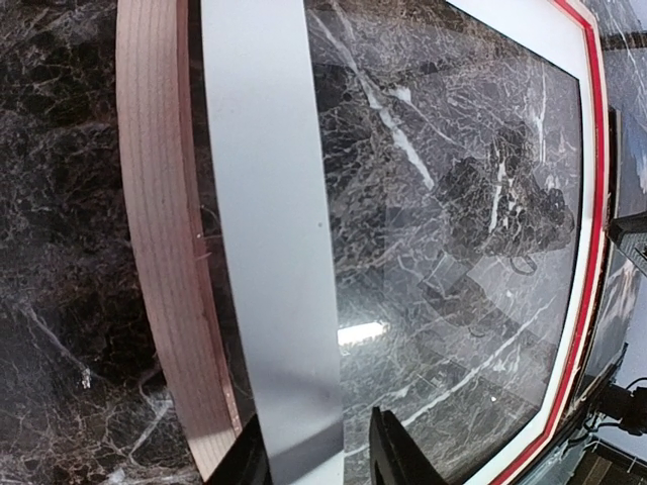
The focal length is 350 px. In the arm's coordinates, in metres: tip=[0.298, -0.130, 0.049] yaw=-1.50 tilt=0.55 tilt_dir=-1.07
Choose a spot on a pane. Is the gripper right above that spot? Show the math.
Pane: pixel (452, 128)
Going straight down, the gripper lands at: (323, 427)
Gap right in the image ≈ 0.089 m
Gap up in the image ≈ 0.093 m
Image right, in the arm's axes = (cos(yaw), sin(yaw)) = (cos(-1.50), sin(-1.50)) = (0.071, -0.997)
Image up, in the arm's axes = (-sin(yaw), cos(yaw)) = (0.997, 0.071)
Move = gap right * image right + gap up * image up = 0.089 * (0.071, -0.997) + 0.093 * (0.997, 0.071) = (0.099, -0.082) m
New position = tip + move = (0.298, -0.130) + (0.099, -0.082) = (0.397, -0.212) m
Distance to move = sqrt(0.099^2 + (-0.082)^2) = 0.129 m
Lined up (within 0.02 m)? 0.129 >= 0.02, so no
